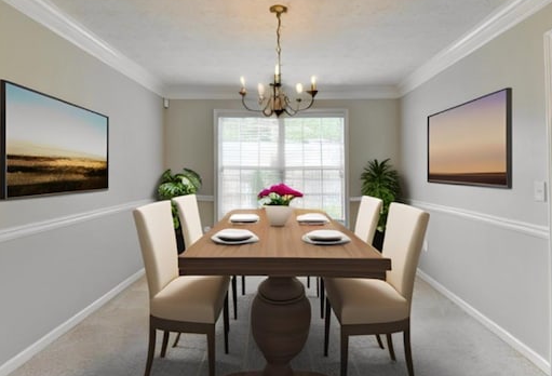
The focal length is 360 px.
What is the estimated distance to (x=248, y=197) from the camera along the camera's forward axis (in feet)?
17.7

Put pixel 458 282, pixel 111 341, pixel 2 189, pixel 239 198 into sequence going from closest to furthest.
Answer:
pixel 2 189
pixel 111 341
pixel 458 282
pixel 239 198

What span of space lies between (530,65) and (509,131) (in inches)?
19.0

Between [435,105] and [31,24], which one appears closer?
[31,24]

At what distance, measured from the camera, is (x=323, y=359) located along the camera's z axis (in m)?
2.48

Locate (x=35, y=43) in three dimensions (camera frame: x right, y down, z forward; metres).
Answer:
(-1.68, -1.00, 2.40)

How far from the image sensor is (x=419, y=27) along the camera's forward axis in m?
3.07

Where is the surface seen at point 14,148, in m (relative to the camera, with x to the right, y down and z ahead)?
(-1.66, -0.25, 2.21)

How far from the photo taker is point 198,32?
308 cm

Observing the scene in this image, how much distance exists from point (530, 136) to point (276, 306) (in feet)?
6.76

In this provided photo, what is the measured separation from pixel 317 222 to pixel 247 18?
5.49 feet

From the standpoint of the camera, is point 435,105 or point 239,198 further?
point 239,198

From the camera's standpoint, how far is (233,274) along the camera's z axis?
1.66 meters

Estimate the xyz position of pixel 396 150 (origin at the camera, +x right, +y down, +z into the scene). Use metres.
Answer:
(1.73, -0.54, 5.32)

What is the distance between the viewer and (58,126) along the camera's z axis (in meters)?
2.65

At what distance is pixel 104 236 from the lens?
11.3ft

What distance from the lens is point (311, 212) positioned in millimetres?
3531

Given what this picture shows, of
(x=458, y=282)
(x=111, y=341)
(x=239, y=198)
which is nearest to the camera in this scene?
(x=111, y=341)

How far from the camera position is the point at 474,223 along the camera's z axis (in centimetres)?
328

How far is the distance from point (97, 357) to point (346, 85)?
4.31 meters

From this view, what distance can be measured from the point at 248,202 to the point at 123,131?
2.15m

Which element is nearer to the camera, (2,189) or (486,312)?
(2,189)

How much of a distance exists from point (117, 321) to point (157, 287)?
121 centimetres
